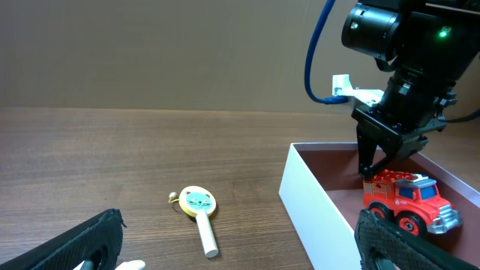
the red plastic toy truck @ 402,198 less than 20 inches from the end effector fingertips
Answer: yes
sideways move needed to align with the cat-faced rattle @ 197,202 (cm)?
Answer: left 5.6
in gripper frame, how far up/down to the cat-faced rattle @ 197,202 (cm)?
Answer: down 14.3
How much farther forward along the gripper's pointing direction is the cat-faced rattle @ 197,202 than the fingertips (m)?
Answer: 0.171
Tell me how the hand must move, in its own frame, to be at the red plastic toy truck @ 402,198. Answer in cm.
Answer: right 19.9, down 12.8, forward 16.3
